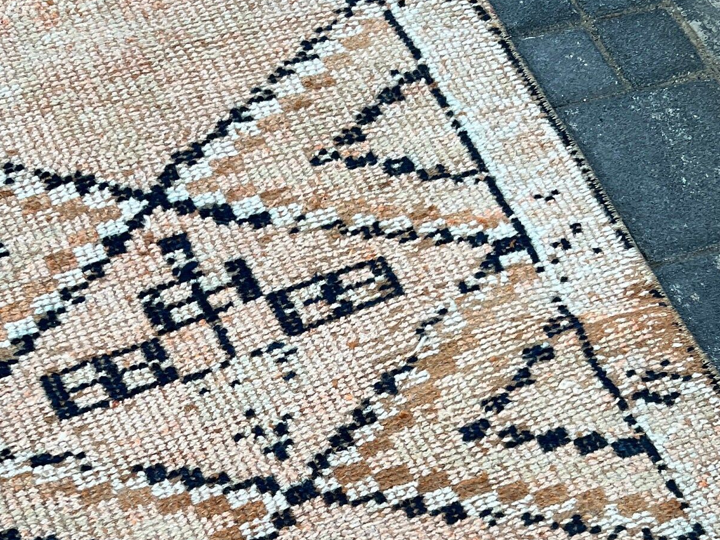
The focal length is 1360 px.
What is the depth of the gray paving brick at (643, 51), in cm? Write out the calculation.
Edge pixels: (613, 57), (686, 35)
Actual span ≈ 16.0 cm
Span in pixels = √((686 - 613)² + (57 - 35)²) = 76 px
Distance from the camera = focal length · actual span / span in pixels = 1360 · 16.0 / 76 = 286.3 cm
